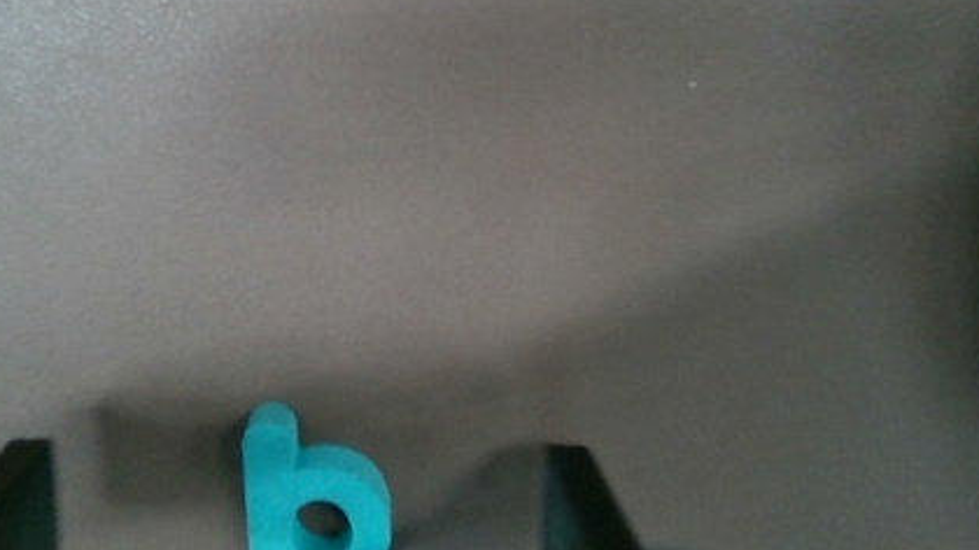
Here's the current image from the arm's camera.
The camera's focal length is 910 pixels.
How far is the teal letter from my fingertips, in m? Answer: 0.015 m
